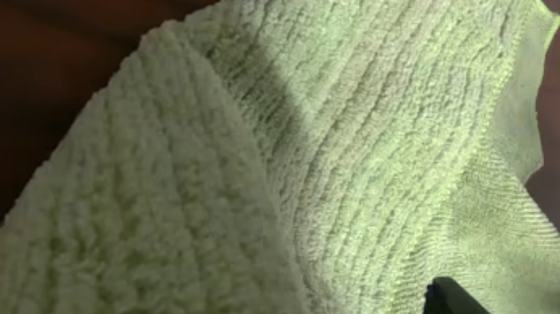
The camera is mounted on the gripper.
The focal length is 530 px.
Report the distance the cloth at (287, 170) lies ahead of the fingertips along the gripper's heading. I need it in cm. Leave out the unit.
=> 4.8
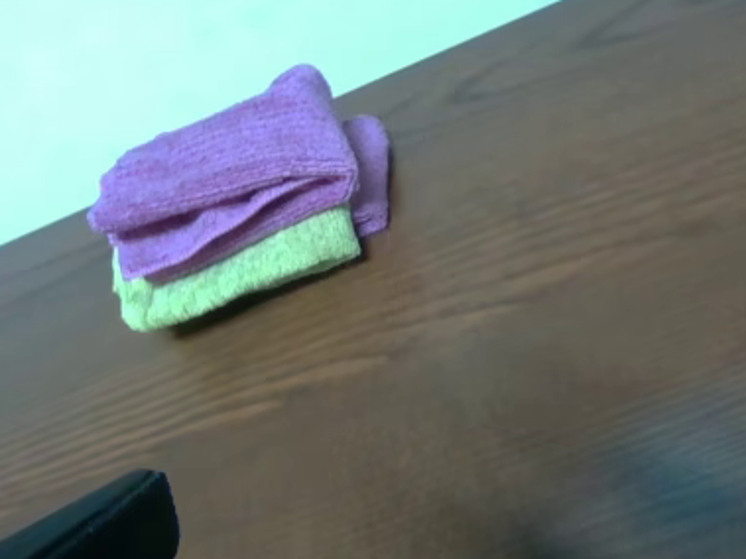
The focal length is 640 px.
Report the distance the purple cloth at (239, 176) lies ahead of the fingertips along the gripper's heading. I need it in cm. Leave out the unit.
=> 27.2
